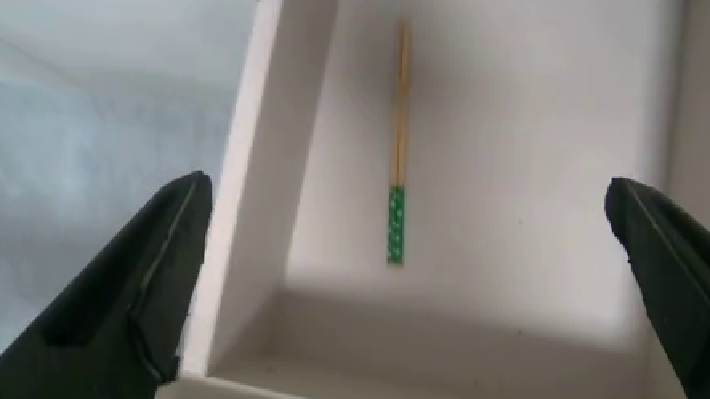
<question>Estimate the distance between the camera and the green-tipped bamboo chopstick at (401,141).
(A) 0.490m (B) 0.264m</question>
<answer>A</answer>
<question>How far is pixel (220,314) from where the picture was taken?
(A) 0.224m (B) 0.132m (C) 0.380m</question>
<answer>C</answer>
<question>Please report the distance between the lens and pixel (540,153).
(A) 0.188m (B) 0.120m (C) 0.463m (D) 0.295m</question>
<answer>C</answer>
